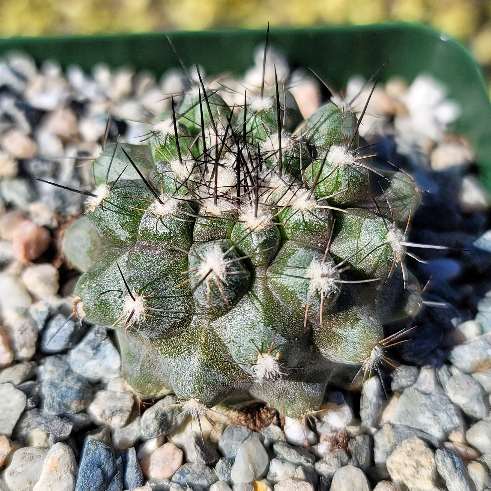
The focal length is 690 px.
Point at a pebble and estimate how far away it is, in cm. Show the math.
Location: (427, 413)
Opposite edges: (397, 405), (462, 424)
Span in the image = sqrt((462 - 397)^2 + (424 - 405)^2) = 68 px
Actual span ≈ 1.1 cm
Distance = focal length * actual span / span in the image = 690 * 1.1 / 68 = 11.2 cm
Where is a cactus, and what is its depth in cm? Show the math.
Location: (246, 250)
Opposite edges: (74, 262), (406, 240)
Span in the image = sqrt((406 - 74)^2 + (262 - 240)^2) = 333 px
Actual span ≈ 4.8 cm
Distance = focal length * actual span / span in the image = 690 * 4.8 / 333 = 9.9 cm
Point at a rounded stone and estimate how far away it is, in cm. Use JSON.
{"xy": [162, 462], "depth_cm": 10.9}
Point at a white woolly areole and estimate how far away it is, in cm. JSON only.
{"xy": [213, 264], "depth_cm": 9.0}
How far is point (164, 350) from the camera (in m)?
0.102
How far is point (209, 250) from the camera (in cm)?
9.2
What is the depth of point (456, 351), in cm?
12.2
